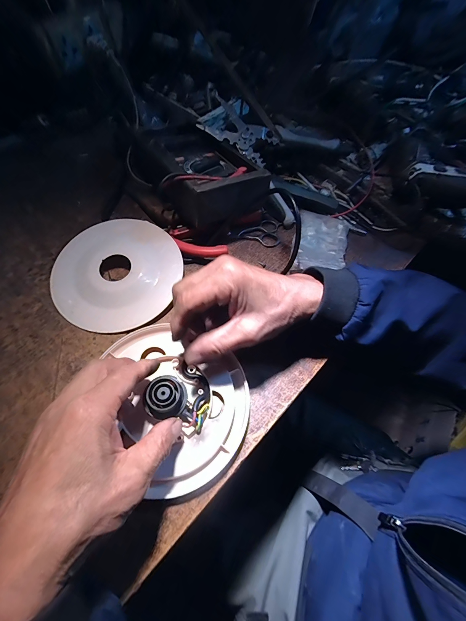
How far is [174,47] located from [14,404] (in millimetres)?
586

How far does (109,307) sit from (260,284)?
0.178 metres

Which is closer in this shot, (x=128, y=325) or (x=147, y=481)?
(x=147, y=481)

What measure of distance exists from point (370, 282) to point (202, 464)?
0.224m

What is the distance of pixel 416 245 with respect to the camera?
1.264ft

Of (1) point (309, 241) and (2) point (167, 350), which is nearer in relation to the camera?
(2) point (167, 350)

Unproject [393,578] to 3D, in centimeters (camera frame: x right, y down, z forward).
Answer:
(13.0, 21.7, 22.2)

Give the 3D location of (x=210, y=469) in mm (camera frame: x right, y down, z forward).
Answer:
(-20, 139, 238)

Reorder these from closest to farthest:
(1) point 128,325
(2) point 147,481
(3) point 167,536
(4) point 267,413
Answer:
1. (2) point 147,481
2. (3) point 167,536
3. (4) point 267,413
4. (1) point 128,325

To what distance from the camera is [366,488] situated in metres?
0.400

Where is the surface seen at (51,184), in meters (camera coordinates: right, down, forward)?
(-0.277, -0.193, 0.416)

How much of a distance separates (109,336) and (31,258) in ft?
0.517

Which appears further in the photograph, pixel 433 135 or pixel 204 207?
pixel 433 135

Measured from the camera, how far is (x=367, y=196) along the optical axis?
39.7cm

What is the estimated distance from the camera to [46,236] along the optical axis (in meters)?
0.364

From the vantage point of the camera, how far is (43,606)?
13.0 centimetres

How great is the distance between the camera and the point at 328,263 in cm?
34.8

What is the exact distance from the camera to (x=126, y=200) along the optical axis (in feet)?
1.309

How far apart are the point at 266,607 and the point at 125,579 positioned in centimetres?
24.5

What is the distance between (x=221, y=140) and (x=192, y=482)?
0.410 m

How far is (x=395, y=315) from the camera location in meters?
0.266

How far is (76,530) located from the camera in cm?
14.5

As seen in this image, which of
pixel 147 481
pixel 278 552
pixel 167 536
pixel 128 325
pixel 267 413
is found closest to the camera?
pixel 147 481
